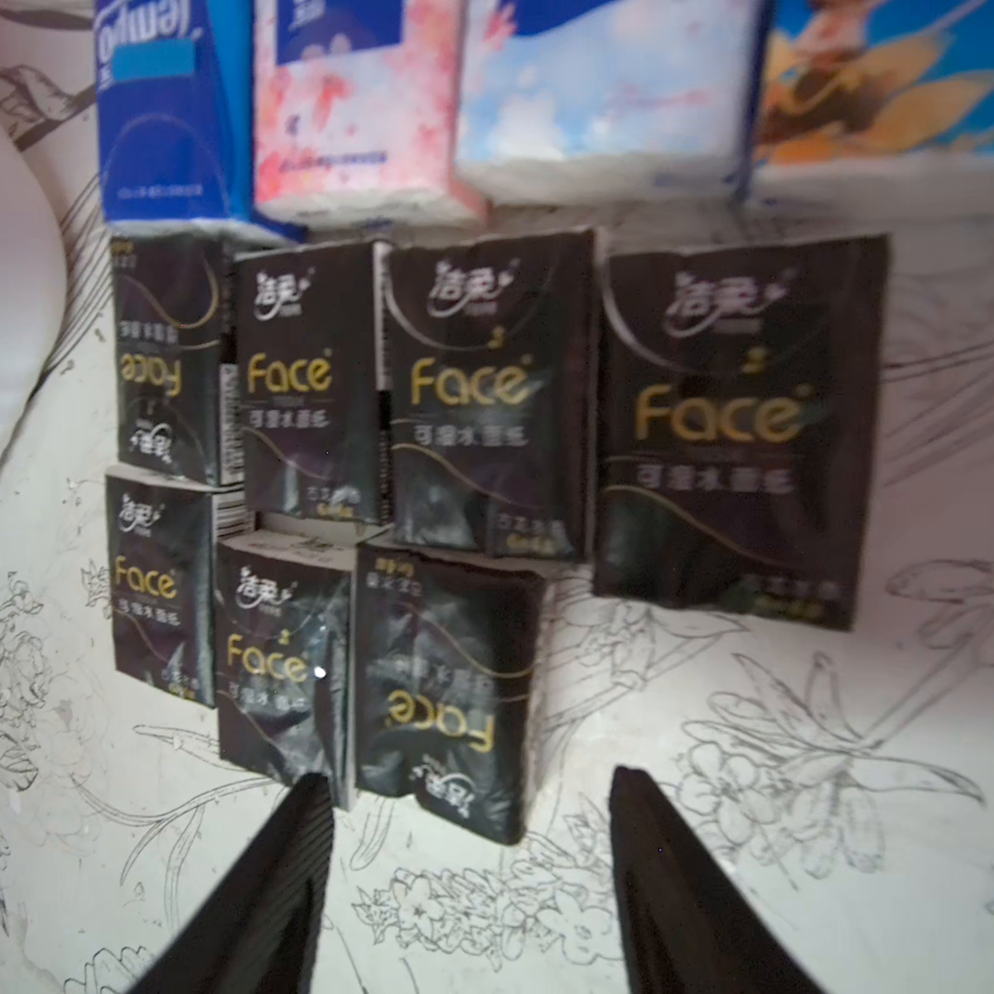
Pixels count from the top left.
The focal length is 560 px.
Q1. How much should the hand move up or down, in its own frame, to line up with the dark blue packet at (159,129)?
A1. Up: 0.100m.

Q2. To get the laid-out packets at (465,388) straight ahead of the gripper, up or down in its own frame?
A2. Up.

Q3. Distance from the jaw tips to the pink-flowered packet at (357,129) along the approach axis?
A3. 0.071m.

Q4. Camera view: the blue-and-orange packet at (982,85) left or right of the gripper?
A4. Right.

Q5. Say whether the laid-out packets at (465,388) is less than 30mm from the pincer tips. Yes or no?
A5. no

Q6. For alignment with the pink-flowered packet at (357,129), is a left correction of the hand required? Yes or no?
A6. yes

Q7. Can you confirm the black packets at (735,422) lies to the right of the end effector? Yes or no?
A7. yes

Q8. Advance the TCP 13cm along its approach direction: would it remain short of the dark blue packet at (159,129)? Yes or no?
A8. no

